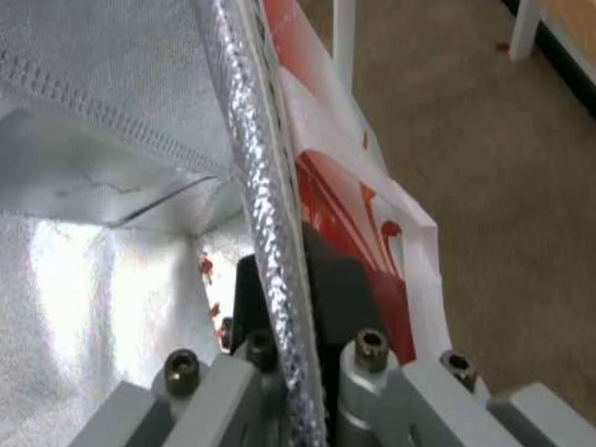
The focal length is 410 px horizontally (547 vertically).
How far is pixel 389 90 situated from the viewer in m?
1.226

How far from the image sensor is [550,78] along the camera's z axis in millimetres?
1156

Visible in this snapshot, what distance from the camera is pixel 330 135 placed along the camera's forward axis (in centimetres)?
15.2

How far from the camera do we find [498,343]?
0.863 meters

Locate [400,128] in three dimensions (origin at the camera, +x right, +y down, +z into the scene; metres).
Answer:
(0.279, -0.196, 1.156)

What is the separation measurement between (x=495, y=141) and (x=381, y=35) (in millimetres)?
454

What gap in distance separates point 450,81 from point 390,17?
0.946 ft

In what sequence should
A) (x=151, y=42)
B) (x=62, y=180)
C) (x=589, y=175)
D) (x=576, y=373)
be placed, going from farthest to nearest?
(x=589, y=175)
(x=576, y=373)
(x=62, y=180)
(x=151, y=42)

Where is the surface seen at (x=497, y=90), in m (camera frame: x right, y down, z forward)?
(0.541, -0.273, 1.165)

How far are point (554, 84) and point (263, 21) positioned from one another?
4.154 feet

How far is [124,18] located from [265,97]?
0.080 m

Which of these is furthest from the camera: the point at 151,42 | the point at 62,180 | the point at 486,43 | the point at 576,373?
the point at 486,43

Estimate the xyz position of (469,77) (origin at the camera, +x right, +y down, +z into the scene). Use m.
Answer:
(0.480, -0.309, 1.202)

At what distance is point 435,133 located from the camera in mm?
1130

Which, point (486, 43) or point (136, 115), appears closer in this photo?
point (136, 115)

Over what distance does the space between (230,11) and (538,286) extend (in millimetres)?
976

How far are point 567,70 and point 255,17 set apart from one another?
1280 millimetres

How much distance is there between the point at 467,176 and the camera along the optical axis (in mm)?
1058

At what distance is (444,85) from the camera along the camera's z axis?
3.949ft

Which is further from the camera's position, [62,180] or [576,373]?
[576,373]

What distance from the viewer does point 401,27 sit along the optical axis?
1336mm

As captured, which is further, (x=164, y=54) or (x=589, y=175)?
(x=589, y=175)

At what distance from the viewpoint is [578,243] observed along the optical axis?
37.11 inches
